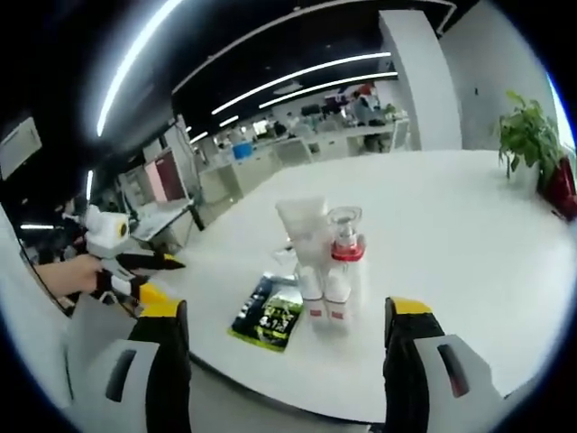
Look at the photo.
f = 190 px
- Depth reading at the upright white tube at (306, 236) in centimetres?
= 23.0
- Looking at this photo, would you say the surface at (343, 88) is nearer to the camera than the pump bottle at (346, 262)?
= No.
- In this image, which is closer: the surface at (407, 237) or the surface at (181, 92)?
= surface at (407, 237)
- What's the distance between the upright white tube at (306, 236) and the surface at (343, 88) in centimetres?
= 463.8
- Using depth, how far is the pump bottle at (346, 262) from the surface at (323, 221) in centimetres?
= 5.3
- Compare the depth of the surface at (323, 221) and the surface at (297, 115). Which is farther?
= surface at (297, 115)
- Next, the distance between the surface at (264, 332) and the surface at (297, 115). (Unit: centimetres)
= 468.7
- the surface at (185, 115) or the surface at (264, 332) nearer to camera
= surface at (264, 332)
